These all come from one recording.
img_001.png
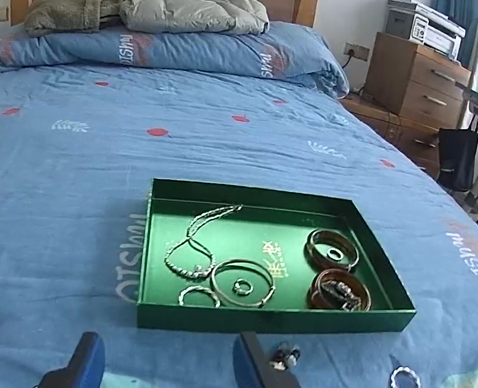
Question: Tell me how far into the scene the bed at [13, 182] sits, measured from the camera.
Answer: Around 450 millimetres.

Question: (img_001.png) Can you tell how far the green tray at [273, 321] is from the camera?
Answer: Around 308 millimetres.

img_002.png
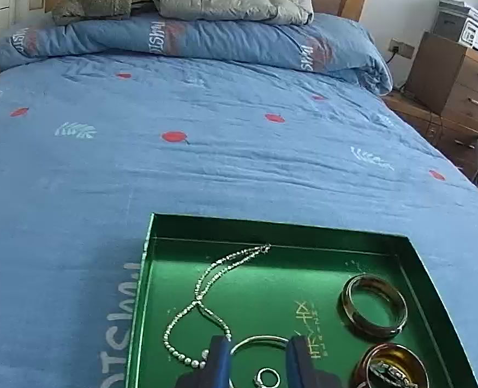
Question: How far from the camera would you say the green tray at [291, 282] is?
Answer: Around 324 millimetres.

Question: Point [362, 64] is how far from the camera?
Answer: Around 1218 millimetres.

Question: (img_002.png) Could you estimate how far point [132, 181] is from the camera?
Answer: Around 431 millimetres.

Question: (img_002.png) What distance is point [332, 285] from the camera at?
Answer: Around 329 millimetres.

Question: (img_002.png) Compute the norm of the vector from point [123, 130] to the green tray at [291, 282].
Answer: Around 401 millimetres.

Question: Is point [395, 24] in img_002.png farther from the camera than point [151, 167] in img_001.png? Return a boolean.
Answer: True

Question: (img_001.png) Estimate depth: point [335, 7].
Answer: Around 1773 millimetres.

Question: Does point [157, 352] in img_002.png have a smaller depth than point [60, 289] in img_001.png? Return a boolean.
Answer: True

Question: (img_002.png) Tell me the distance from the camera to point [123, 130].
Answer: Around 558 millimetres.

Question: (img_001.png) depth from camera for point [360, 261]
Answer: Around 449 millimetres.

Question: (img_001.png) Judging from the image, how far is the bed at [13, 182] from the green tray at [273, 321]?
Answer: Around 420 millimetres.

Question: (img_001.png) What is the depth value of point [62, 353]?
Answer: Around 248 millimetres.

